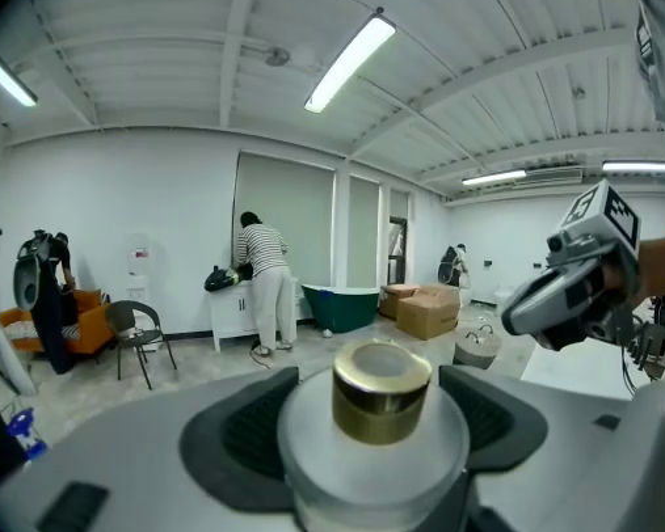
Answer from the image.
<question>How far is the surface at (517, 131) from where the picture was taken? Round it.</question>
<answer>5 ft.</answer>
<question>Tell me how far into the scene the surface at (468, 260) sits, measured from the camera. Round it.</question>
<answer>14 ft.</answer>
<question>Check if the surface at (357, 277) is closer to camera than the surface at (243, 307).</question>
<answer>Nope.</answer>
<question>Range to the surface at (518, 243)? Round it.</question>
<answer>10 ft.</answer>
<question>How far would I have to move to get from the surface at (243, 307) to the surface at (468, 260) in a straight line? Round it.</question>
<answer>16 ft.</answer>
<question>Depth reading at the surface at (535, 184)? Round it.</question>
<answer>8 ft.</answer>
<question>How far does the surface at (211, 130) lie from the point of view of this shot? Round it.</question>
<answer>7 ft.</answer>
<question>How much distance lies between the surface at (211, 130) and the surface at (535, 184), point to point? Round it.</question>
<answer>18 ft.</answer>
